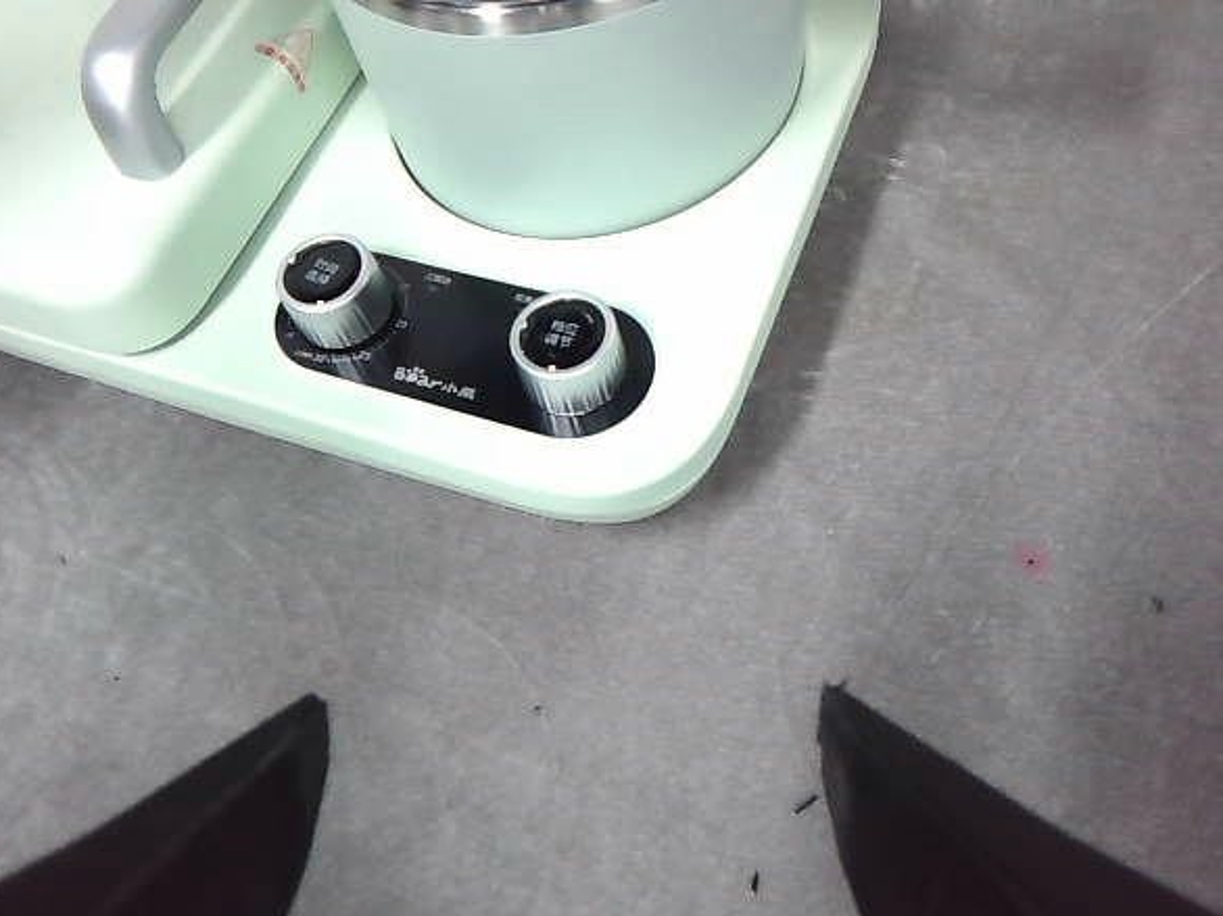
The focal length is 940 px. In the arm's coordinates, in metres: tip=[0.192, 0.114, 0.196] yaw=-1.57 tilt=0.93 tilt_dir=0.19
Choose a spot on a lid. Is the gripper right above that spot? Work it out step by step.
Lid: pixel (34, 228)
Going straight down, the gripper lands at: (714, 908)
Gap right in the image ≈ -0.204 m
Gap up in the image ≈ 0.202 m
Image right, in the arm's axes = (cos(yaw), sin(yaw)) = (cos(-1.57), sin(-1.57)) = (0.001, -1.000)
Image up, in the arm's axes = (-sin(yaw), cos(yaw)) = (1.000, 0.001)
Move = gap right × image right + gap up × image up = -0.204 × (0.001, -1.000) + 0.202 × (1.000, 0.001) = (0.202, 0.204) m
Target = tip + move = (0.192, 0.114) + (0.202, 0.204) = (0.394, 0.318) m
Distance to move = √(0.202² + 0.204²) = 0.287 m
Lined up (within 0.02 m)? 0.287 ≥ 0.02, so no
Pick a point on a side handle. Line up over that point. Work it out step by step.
Side handle: pixel (130, 40)
Going straight down, the gripper lands at: (714, 908)
Gap right in the image ≈ -0.152 m
Gap up in the image ≈ 0.236 m
Image right, in the arm's axes = (cos(yaw), sin(yaw)) = (cos(-1.57), sin(-1.57)) = (0.001, -1.000)
Image up, in the arm's axes = (-sin(yaw), cos(yaw)) = (1.000, 0.001)
Move = gap right × image right + gap up × image up = -0.152 × (0.001, -1.000) + 0.236 × (1.000, 0.001) = (0.236, 0.152) m
Target = tip + move = (0.192, 0.114) + (0.236, 0.152) = (0.428, 0.266) m
Distance to move = √(0.236² + 0.152²) = 0.281 m
Lined up before moving (within 0.02 m)? 0.281 ≥ 0.02, so no
